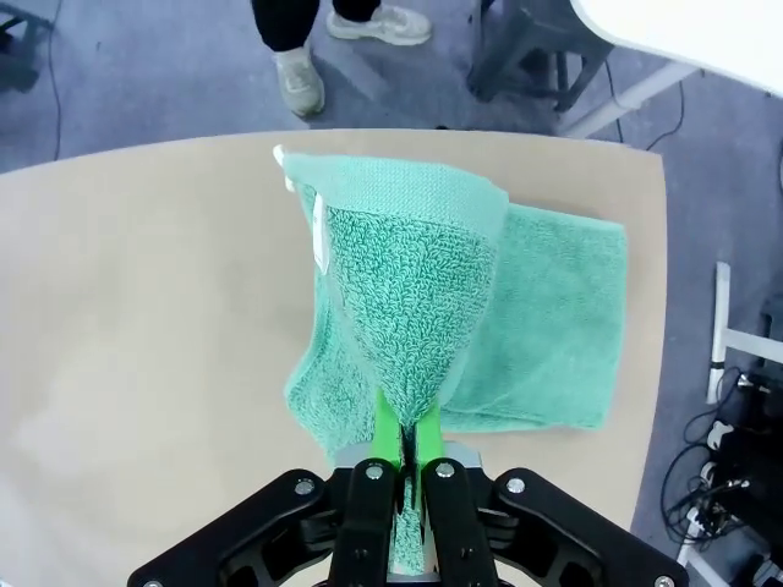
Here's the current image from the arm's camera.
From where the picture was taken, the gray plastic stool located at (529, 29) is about 0.787 meters away.
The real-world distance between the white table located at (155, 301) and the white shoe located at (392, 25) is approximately 1.083 meters.
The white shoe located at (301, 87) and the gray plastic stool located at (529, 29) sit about 0.601 meters from each other.
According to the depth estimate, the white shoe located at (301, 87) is 1.067 meters from the camera.
